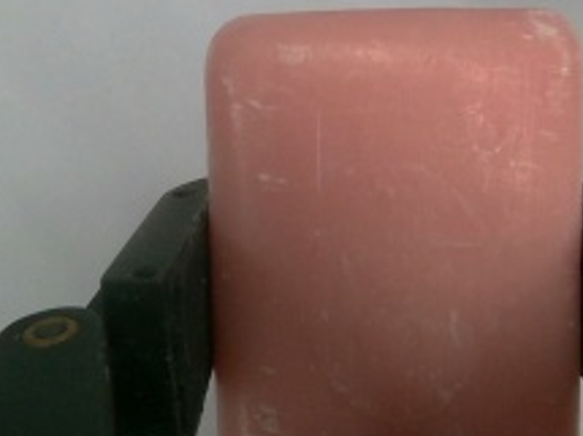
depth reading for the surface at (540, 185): 2.9 inches
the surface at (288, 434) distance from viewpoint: 3.2 inches
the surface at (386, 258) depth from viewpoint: 3.0 inches
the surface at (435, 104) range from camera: 2.9 inches
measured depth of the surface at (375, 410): 3.2 inches
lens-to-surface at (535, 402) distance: 3.1 inches
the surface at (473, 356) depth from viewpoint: 3.1 inches
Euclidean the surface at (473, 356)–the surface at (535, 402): 0.4 inches
